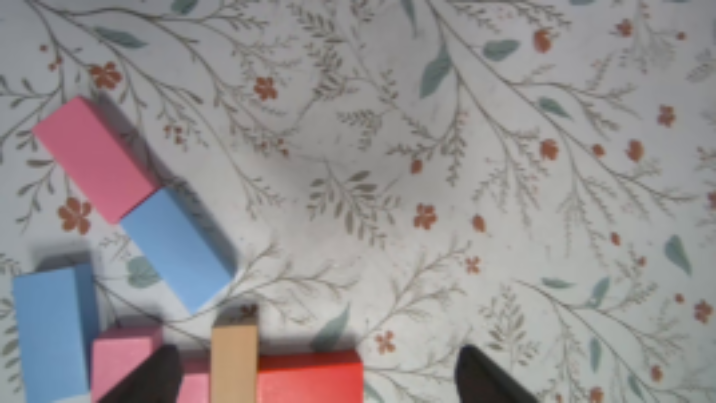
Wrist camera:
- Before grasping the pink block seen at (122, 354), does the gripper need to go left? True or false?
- True
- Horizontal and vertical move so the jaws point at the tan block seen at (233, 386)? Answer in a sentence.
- Pointing the fingers straight at the tan block seen at (233, 386) calls for a shift of 45 millimeters to the left and 71 millimeters down.
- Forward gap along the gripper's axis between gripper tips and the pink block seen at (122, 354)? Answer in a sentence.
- Moving straight along its axis, the tool tip reaches the level of the pink block seen at (122, 354) after 38 millimeters.
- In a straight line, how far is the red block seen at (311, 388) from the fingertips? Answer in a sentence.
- The gap between the jaw tips and the red block seen at (311, 388) is about 88 millimeters.
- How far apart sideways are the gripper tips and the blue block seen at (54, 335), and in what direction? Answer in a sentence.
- The TCP must translate sideways to align with the blue block seen at (54, 335), by 131 millimeters to the left.
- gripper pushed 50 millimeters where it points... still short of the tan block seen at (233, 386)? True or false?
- False
